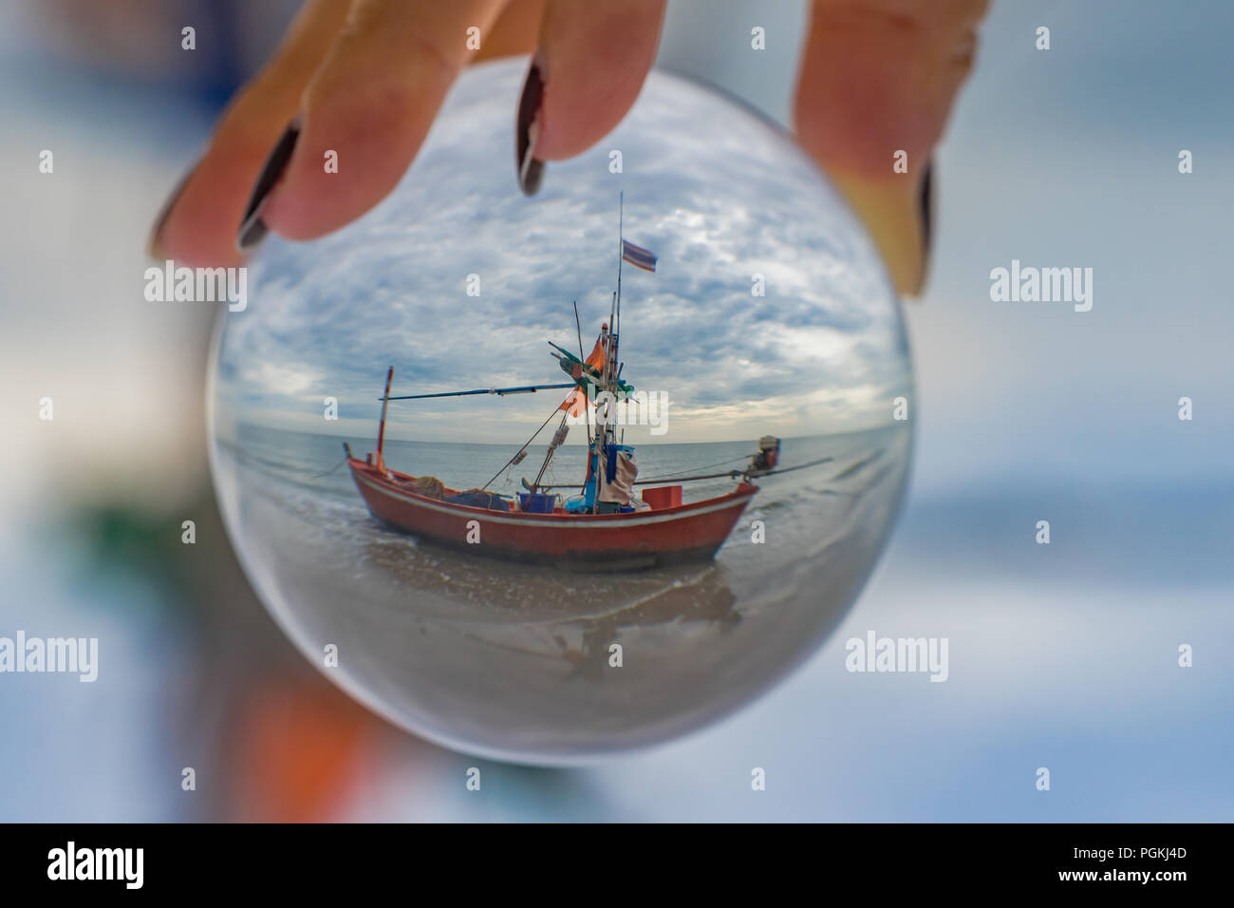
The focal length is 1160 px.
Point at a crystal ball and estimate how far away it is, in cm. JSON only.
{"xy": [569, 426], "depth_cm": 12.3}
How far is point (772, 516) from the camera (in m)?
0.131
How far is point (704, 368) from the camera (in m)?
0.127
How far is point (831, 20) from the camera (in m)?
0.182
